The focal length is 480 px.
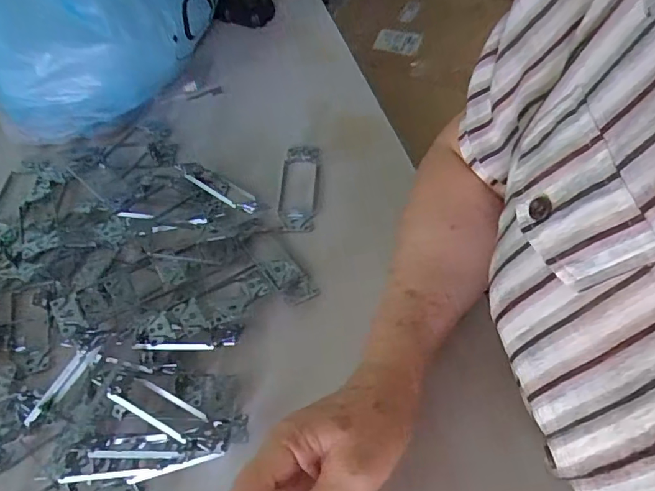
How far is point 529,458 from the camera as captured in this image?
0.333 meters

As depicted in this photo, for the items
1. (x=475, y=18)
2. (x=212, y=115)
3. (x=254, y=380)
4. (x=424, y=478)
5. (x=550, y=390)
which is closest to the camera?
(x=550, y=390)

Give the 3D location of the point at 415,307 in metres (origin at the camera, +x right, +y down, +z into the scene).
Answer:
(0.063, 0.045, 0.346)

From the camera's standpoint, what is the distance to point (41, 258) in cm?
45.4

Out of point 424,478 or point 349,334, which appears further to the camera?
point 349,334

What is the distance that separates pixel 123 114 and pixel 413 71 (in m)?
0.799

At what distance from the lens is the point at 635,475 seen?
0.219m

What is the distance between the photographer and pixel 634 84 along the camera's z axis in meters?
0.224

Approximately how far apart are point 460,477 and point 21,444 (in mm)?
331

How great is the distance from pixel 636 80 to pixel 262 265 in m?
0.313

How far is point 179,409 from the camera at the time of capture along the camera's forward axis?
377mm

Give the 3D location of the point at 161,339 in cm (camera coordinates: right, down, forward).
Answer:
(-13.6, 7.7, 39.6)

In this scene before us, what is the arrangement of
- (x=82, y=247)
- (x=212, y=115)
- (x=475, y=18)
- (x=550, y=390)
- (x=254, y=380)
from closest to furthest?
(x=550, y=390) < (x=254, y=380) < (x=82, y=247) < (x=212, y=115) < (x=475, y=18)

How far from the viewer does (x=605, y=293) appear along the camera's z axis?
0.238 m

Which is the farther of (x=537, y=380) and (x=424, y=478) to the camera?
(x=424, y=478)

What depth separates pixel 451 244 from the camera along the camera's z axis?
1.230ft

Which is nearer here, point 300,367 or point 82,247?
point 300,367

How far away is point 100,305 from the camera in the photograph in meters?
0.411

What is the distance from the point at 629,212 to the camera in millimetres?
224

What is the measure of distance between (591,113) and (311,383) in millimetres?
277

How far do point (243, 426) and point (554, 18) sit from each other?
347mm

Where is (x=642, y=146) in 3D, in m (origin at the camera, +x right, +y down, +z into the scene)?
(0.143, -0.045, 0.219)

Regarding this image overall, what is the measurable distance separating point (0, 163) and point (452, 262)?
512mm
